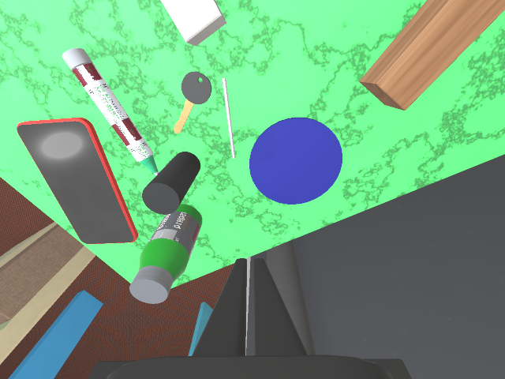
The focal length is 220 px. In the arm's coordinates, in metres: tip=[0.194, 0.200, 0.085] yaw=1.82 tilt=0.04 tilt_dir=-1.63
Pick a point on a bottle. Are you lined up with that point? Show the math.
Bottle: pixel (166, 255)
Going straight down, the gripper lands at: (254, 163)
Gap right in the picture: about -0.073 m
Gap up in the picture: about -0.056 m
Picture right, in the arm's axes = (cos(yaw), sin(yaw)) = (cos(1.82), sin(1.82)) = (-0.247, 0.969)
Picture up, in the arm's axes = (-sin(yaw), cos(yaw)) = (-0.969, -0.247)
Move = gap right * picture right + gap up * picture up = -0.073 * (-0.247, 0.969) + (-0.056) * (-0.969, -0.247) = (0.072, -0.057) m
Goal = tip + move = (0.194, 0.200) + (0.072, -0.057) = (0.266, 0.143) m
Distance to move = sqrt(0.072^2 + (-0.057)^2) = 0.092 m
Lined up (within 0.02 m)? 0.092 >= 0.02, so no
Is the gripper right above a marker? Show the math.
Marker: pixel (110, 106)
Going straight down, the gripper lands at: (254, 163)
Gap right in the picture: about -0.122 m
Gap up in the picture: about 0.055 m
Picture right, in the arm's axes = (cos(yaw), sin(yaw)) = (cos(1.82), sin(1.82)) = (-0.247, 0.969)
Picture up, in the arm's axes = (-sin(yaw), cos(yaw)) = (-0.969, -0.247)
Move = gap right * picture right + gap up * picture up = -0.122 * (-0.247, 0.969) + 0.055 * (-0.969, -0.247) = (-0.023, -0.132) m
Goal = tip + move = (0.194, 0.200) + (-0.023, -0.132) = (0.171, 0.068) m
Distance to move = sqrt((-0.023)^2 + (-0.132)^2) = 0.134 m
Lined up (within 0.02 m)? 0.134 >= 0.02, so no
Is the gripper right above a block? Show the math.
Block: pixel (195, 18)
Going straight down, the gripper lands at: (254, 163)
Gap right in the picture: about -0.040 m
Gap up in the picture: about 0.111 m
Picture right, in the arm's axes = (cos(yaw), sin(yaw)) = (cos(1.82), sin(1.82)) = (-0.247, 0.969)
Picture up, in the arm's axes = (-sin(yaw), cos(yaw)) = (-0.969, -0.247)
Move = gap right * picture right + gap up * picture up = -0.040 * (-0.247, 0.969) + 0.111 * (-0.969, -0.247) = (-0.098, -0.066) m
Goal = tip + move = (0.194, 0.200) + (-0.098, -0.066) = (0.096, 0.134) m
Distance to move = sqrt((-0.098)^2 + (-0.066)^2) = 0.118 m
Lined up (within 0.02 m)? 0.118 >= 0.02, so no
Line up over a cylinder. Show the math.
Cylinder: pixel (171, 184)
Going straight down, the gripper lands at: (254, 163)
Gap right in the picture: about -0.061 m
Gap up in the picture: about 0.007 m, ignoring height (the point only appears below the landing spot because of the viewpoint)
Picture right, in the arm's axes = (cos(yaw), sin(yaw)) = (cos(1.82), sin(1.82)) = (-0.247, 0.969)
Picture up, in the arm's axes = (-sin(yaw), cos(yaw)) = (-0.969, -0.247)
Move = gap right * picture right + gap up * picture up = -0.061 * (-0.247, 0.969) + 0.007 * (-0.969, -0.247) = (0.008, -0.061) m
Goal = tip + move = (0.194, 0.200) + (0.008, -0.061) = (0.202, 0.139) m
Distance to move = sqrt(0.008^2 + (-0.061)^2) = 0.062 m
Lined up to begin with (within 0.02 m)? 0.062 >= 0.02, so no
